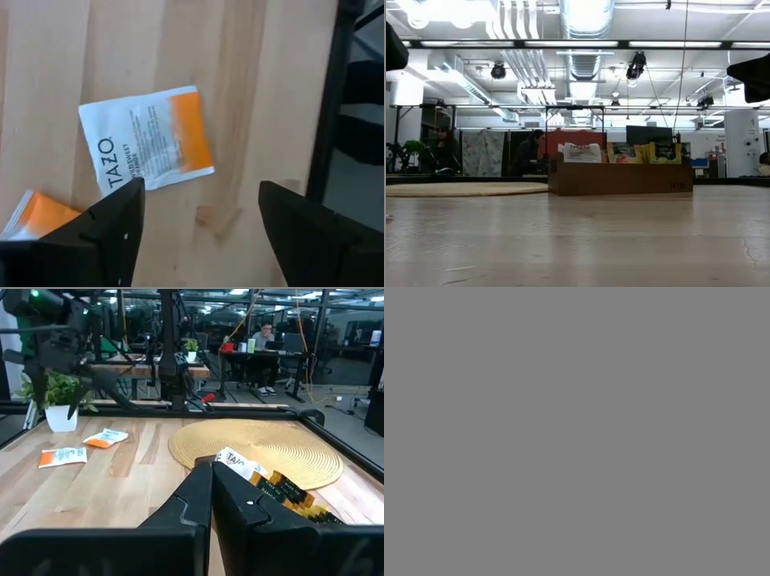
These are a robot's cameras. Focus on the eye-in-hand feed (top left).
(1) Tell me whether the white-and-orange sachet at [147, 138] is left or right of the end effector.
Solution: left
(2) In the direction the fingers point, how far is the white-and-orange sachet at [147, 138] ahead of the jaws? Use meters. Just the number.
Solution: 0.081
